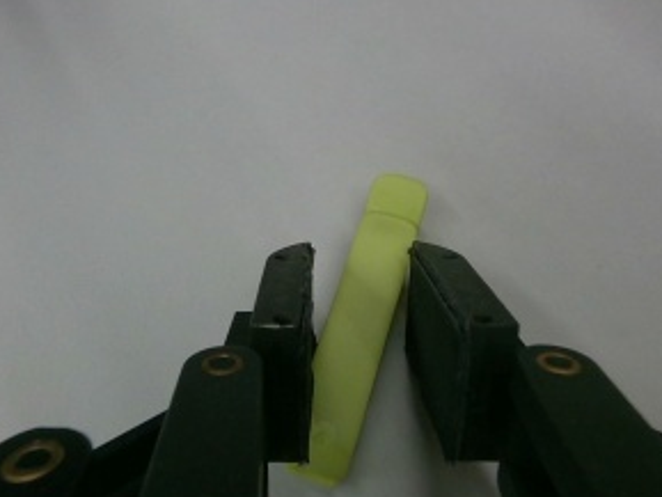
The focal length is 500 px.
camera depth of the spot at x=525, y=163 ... 0.12 m
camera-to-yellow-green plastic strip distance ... 0.09 m
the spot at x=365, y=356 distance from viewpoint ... 0.09 m
